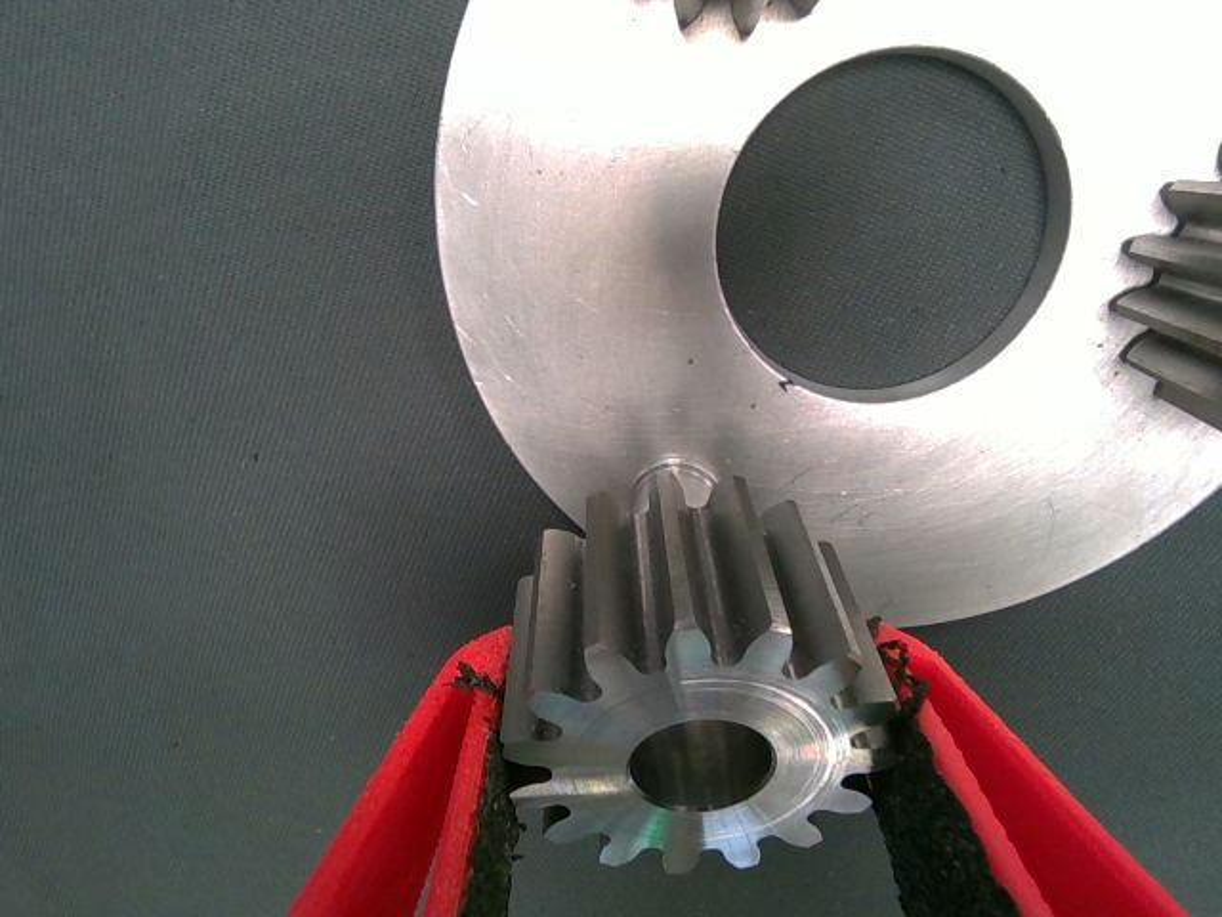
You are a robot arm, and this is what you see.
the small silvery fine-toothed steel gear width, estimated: 42 millimeters
